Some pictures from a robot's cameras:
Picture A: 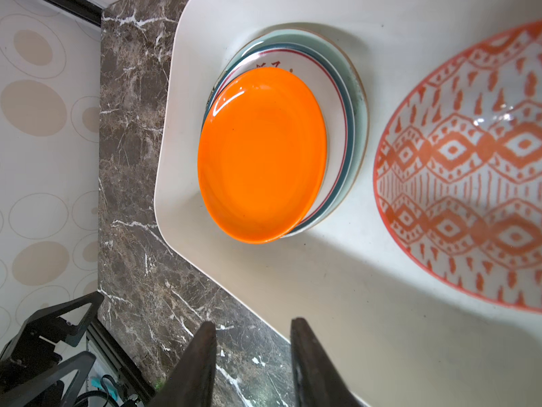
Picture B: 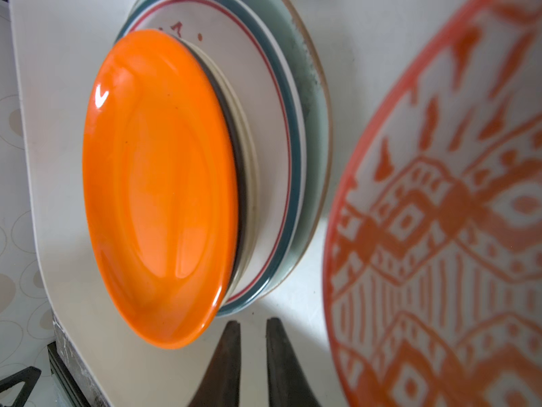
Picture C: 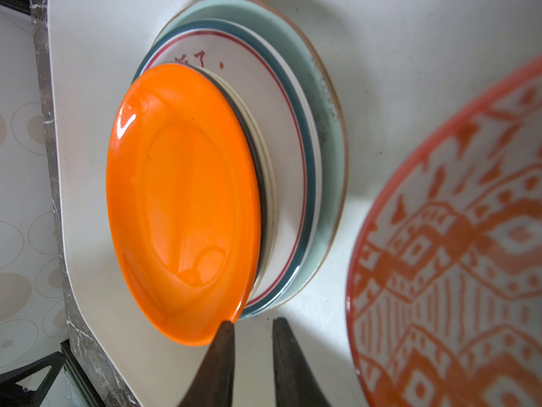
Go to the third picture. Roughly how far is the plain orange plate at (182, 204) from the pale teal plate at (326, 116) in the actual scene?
10.2 cm.
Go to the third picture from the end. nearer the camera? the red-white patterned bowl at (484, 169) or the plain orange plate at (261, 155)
The red-white patterned bowl.
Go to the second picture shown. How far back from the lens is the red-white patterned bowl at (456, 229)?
6.7 cm.
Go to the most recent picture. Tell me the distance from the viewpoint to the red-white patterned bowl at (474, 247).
7.7 cm.
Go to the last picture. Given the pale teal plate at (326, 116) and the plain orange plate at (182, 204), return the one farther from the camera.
The plain orange plate.
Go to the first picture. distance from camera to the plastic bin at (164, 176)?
26.8 cm.
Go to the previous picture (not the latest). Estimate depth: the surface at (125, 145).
14.0 cm.
